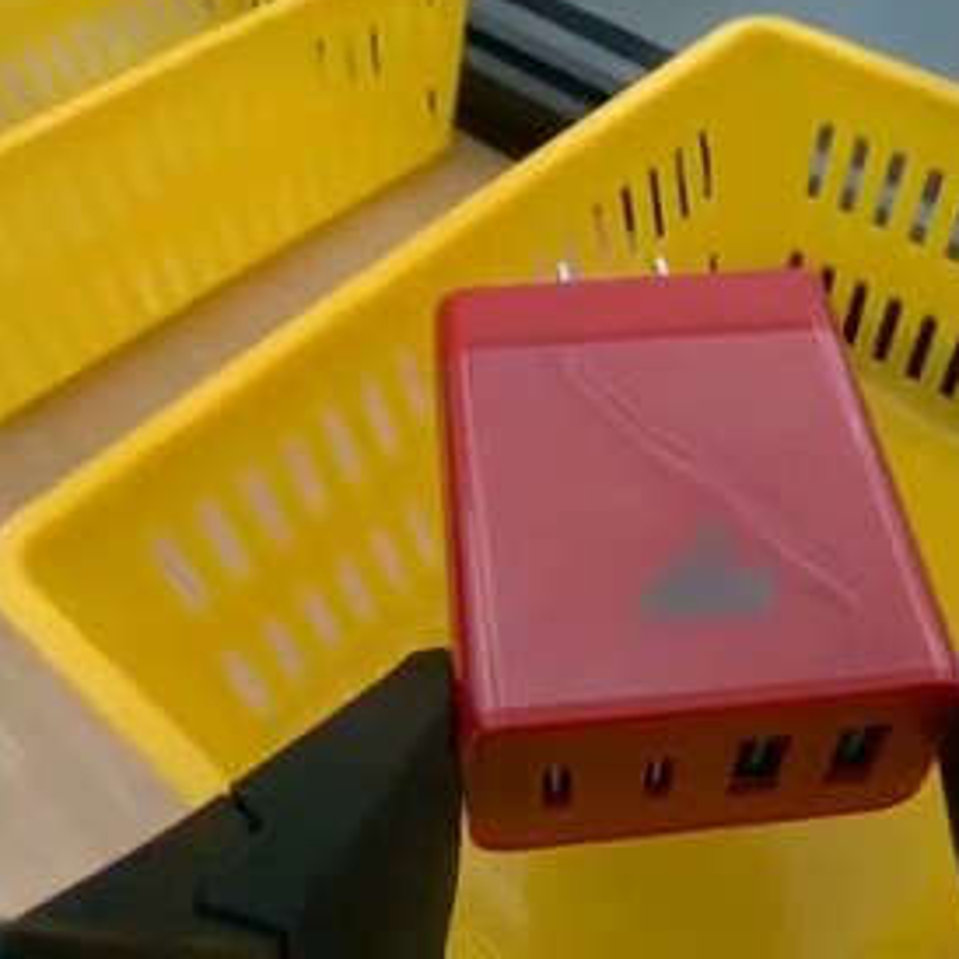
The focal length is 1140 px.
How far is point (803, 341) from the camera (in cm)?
12.6
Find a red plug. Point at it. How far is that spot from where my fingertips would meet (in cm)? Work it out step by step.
Where the fingertips would meet: pixel (699, 694), depth ≈ 10.9 cm
Red plug: pixel (712, 684), depth ≈ 10.0 cm
Forward = object depth − fingertip depth = 10.0 − 10.9 = -0.9 cm
Right of the fingertips ≈ 0.0 cm
Down from the fingertips ≈ -0.2 cm
Total distance = √(forward² + right² + down²) = √((-0.9)² + 0.0² + (-0.2)²) = 0.9 cm
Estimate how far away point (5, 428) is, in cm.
22.2
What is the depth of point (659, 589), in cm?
10.6
